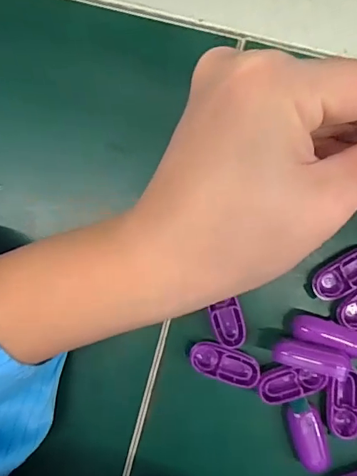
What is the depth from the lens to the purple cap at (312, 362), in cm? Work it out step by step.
Opposite edges: (273, 348), (352, 368)
Physical span across the line of sight: about 3.7 cm
Apparent span = sqrt((352 - 273)^2 + (368 - 348)^2) = 81 px
Focal length: about 460 px
Depth = focal length * physical span / apparent span = 460 * 3.7 / 81 = 21.0 cm
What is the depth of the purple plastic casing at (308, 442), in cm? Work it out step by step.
Opposite edges: (296, 402), (317, 474)
Physical span across the line of sight: about 3.6 cm
Apparent span = sqrt((317 - 296)^2 + (474 - 402)^2) = 75 px
Depth = focal length * physical span / apparent span = 460 * 3.6 / 75 = 22.1 cm
